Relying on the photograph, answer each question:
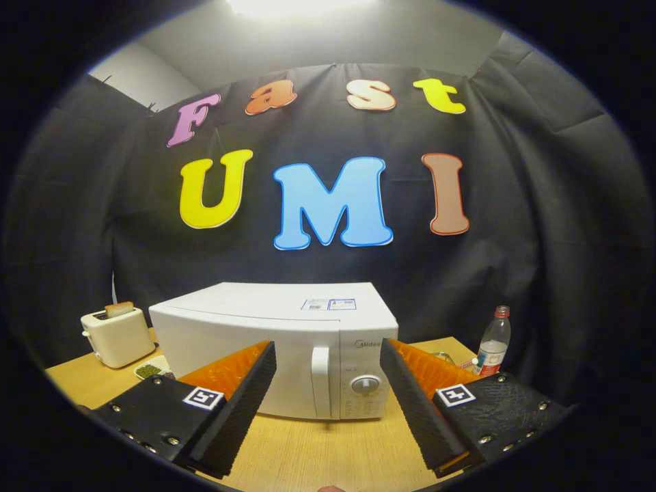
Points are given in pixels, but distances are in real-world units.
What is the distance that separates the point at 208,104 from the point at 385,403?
1.328 metres

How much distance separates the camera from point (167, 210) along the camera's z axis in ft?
2.273

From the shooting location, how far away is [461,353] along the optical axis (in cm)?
45.4

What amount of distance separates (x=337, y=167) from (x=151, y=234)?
758mm

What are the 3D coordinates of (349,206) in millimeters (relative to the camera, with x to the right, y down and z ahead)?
(62, -131, 637)

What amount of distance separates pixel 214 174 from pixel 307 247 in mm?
464

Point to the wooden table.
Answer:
[310, 454]

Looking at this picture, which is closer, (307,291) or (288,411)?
(288,411)

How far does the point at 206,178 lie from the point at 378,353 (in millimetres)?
810

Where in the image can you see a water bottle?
[493, 342]

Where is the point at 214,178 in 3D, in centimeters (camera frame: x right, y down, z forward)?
(-40.6, -28.3, 69.6)

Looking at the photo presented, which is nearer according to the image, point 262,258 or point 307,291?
point 307,291

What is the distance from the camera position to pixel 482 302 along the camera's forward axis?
0.558 metres

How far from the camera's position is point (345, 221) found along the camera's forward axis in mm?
642

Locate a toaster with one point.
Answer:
[117, 335]

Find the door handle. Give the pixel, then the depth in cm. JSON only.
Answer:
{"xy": [320, 380], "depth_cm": 23.1}

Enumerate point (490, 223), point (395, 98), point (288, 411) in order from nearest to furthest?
point (288, 411), point (490, 223), point (395, 98)

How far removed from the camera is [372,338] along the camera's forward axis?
0.240 metres

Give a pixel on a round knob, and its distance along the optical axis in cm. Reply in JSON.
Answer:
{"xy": [365, 384], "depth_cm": 23.7}

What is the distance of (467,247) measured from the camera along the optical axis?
0.584 m

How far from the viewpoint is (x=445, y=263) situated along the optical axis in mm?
595

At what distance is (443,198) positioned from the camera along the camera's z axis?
59.8 cm

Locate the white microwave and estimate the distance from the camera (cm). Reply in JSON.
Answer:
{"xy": [292, 369], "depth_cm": 24.8}
